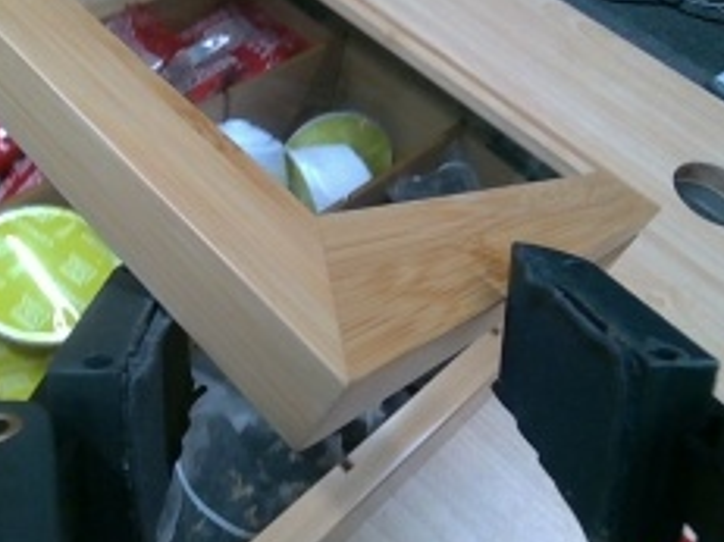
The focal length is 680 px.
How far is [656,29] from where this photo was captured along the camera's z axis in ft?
5.617

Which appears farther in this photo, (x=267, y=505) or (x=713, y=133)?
(x=713, y=133)

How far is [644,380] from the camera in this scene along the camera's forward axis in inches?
2.88

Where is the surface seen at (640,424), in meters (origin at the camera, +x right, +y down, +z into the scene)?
(0.029, 0.016, 0.074)

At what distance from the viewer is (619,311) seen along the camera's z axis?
3.27 inches

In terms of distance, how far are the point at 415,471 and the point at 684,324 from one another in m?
0.161

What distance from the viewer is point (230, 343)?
0.272ft

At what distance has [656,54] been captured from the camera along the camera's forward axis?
1655 millimetres

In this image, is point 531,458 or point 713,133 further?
point 713,133

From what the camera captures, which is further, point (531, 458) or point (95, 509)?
point (531, 458)

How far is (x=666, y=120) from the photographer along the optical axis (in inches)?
17.24

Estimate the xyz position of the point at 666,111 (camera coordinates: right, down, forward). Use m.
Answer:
(0.189, -0.100, 0.444)

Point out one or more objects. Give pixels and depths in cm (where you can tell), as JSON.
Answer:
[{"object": "lid", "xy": [145, 139]}, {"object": "green-topped capsule", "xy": [36, 274], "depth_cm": 20.9}]

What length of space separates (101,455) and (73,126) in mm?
46

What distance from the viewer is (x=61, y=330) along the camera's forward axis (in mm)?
204

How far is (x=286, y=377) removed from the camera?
80mm

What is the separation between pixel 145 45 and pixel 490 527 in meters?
0.233

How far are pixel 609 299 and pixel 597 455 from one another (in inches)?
0.75
